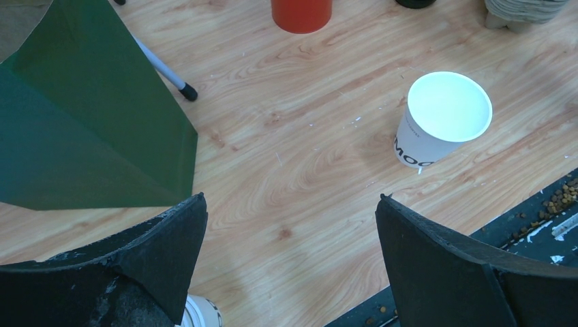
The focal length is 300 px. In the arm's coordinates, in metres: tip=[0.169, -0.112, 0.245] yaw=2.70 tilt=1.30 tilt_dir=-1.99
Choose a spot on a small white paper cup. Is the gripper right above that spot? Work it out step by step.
Small white paper cup: at (446, 118)
Spot straight below the gripper: (302, 255)
Gap right in the image ≈ 0.156 m
Gap up in the image ≈ 0.128 m
Image right, in the arm's axes = (cos(yaw), sin(yaw)) = (cos(2.70), sin(2.70)) = (-0.904, 0.427)
Image up, in the arm's axes = (-sin(yaw), cos(yaw)) = (-0.427, -0.904)
Move = gap right · image right + gap up · image up = 0.156 · (-0.904, 0.427) + 0.128 · (-0.427, -0.904) = (-0.196, -0.049) m
Target = tip + move = (0.169, -0.112) + (-0.196, -0.049) = (-0.027, -0.161) m
Distance to move = √((-0.196)² + (-0.049)²) = 0.202 m
Lined up (within 0.02 m)? 0.202 ≥ 0.02, so no
